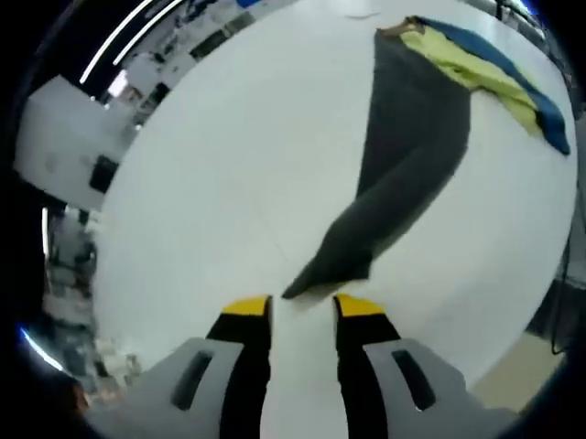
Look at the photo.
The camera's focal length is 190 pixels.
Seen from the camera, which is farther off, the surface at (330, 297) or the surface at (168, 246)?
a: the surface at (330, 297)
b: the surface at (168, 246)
b: the surface at (168, 246)
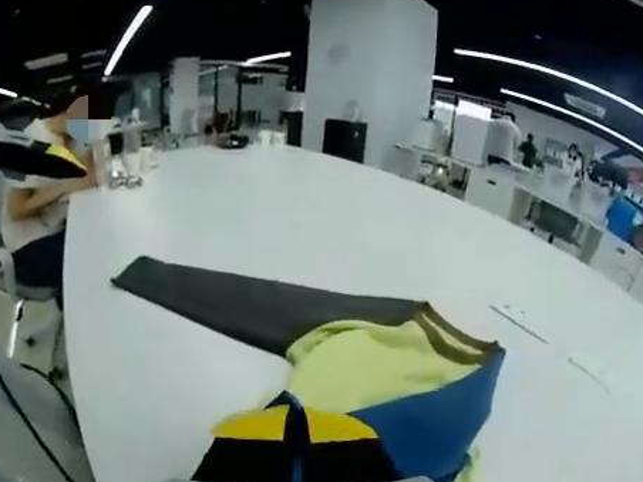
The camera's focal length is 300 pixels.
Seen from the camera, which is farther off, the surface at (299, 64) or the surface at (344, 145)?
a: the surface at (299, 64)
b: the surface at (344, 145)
a: the surface at (299, 64)
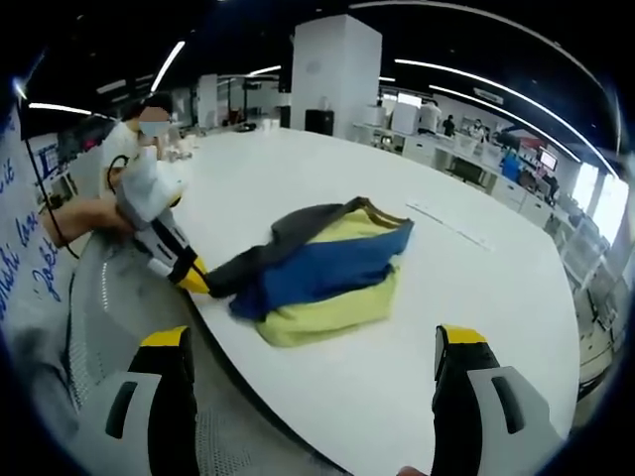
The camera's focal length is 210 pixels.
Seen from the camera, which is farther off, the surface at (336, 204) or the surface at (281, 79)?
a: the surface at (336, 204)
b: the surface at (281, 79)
b: the surface at (281, 79)
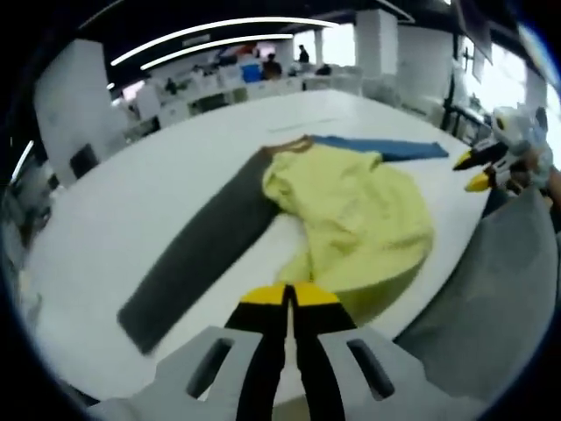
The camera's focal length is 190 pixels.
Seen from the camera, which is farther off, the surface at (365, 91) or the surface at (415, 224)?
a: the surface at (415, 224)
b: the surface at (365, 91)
b: the surface at (365, 91)
